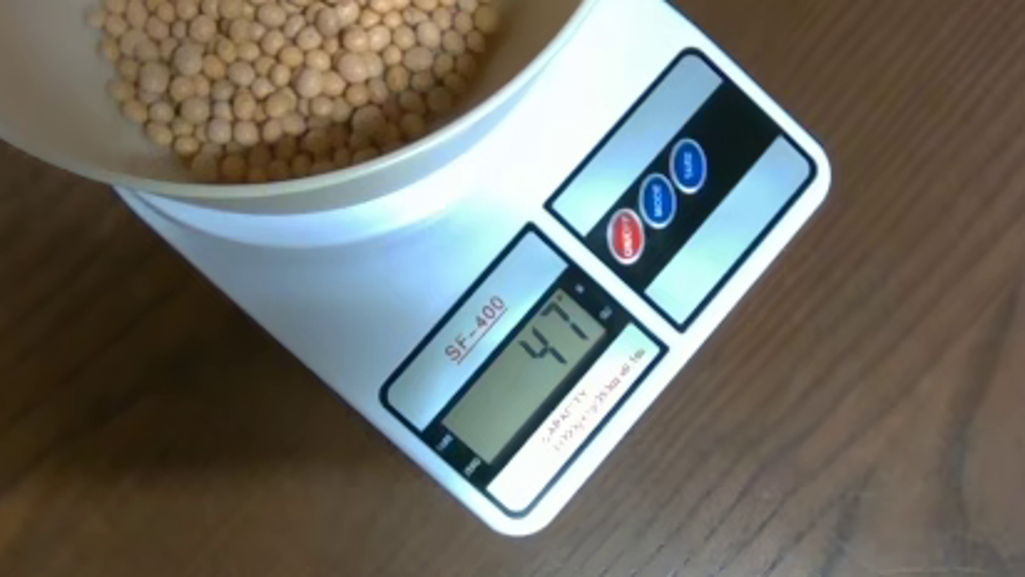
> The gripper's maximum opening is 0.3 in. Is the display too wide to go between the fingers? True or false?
true
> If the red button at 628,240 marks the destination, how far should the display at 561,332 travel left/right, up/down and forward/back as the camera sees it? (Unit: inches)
right: 0.8, up: 1.1, forward: 0.1
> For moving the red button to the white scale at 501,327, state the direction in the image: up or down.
down
